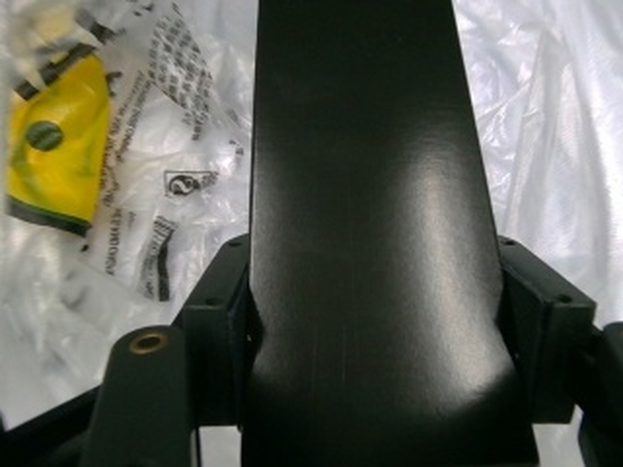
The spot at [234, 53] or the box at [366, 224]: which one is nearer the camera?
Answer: box at [366, 224]
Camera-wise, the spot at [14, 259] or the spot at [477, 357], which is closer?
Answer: spot at [477, 357]
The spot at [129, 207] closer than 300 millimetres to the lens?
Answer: yes
